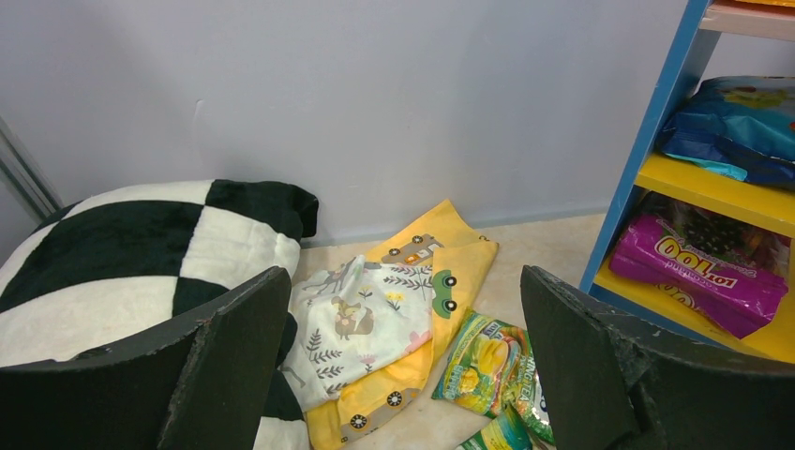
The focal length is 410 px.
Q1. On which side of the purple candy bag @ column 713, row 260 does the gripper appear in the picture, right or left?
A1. Left.

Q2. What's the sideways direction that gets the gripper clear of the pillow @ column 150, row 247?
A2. Right.

